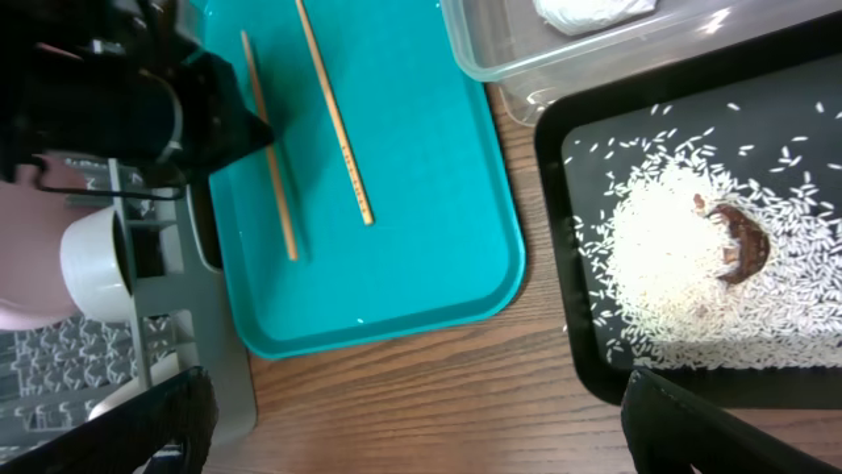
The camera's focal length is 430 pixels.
Operator: Before grasping the black tray at (772, 387), does the gripper need to go left? Yes or no?
Robot: no
Operator: The teal tray at (416, 274) — how far ahead of the fingertips along the approach axis (metres)? Use a full sentence.
Robot: The approach-axis offset between the TCP and the teal tray at (416, 274) is 0.235 m.
Operator: The black tray at (772, 387) — how far ahead of the fingertips along the approach axis (metres)? Use a full sentence.
Robot: Counting only the direction the gripper points, the black tray at (772, 387) is ahead of the jaw tips by 0.110 m.
